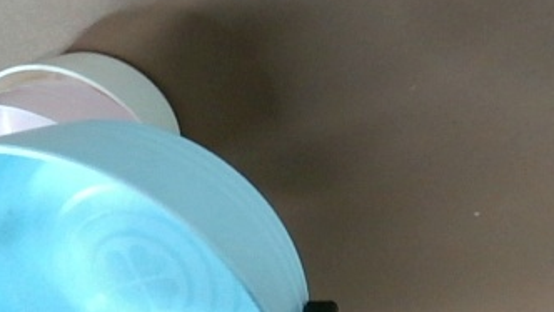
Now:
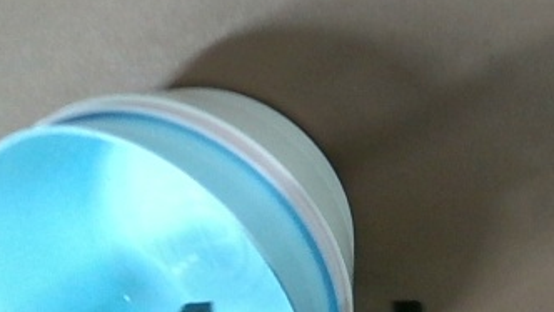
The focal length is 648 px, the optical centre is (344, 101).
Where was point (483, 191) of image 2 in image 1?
[247, 108]
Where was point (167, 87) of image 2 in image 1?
[66, 48]
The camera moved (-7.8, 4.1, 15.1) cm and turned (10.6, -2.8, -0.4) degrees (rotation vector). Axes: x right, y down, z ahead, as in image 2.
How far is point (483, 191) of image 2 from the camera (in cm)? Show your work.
In image 1: (247, 108)
Lens distortion: small
With the camera's turn undone = (247, 108) rotated by (-10.6, 2.8, 0.4) degrees = (277, 229)
Shift in x = 277 − 483 = -206 px
Pixels from centre = 277 − 344 = -67 px
Depth = (focal length × move right − pixels from centre × move ahead) / shift = (648 × (-7.8) − (-67) × 15.1) / (-206) = (-5054.4 − (-1011.7)) / (-206) = -4042.7 / (-206) = 19.6 cm
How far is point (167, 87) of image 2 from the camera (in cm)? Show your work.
In image 1: (66, 48)
Lens distortion: small
With the camera's turn undone = (66, 48) rotated by (-10.6, 2.8, 0.4) degrees = (102, 166)
Shift in y = 166 − 87 = 79 px
Pixels from centre = 166 − 101 = 65 px
Depth = (focal length × move down − pixels from centre × move ahead) / shift = (648 × 4.1 − 65 × 15.1) / 79 = (2656.8 − 981.5) / 79 = 1675.3 / 79 = 21.2 cm
